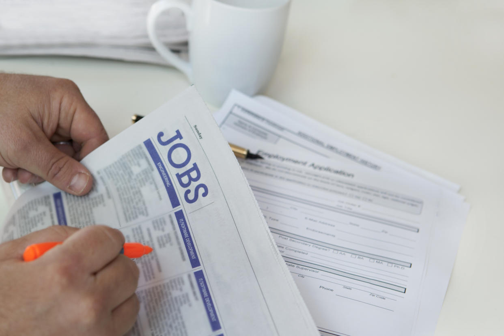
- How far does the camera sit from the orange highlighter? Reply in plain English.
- Relative to the camera, the orange highlighter sits at a depth of 46.7 cm.
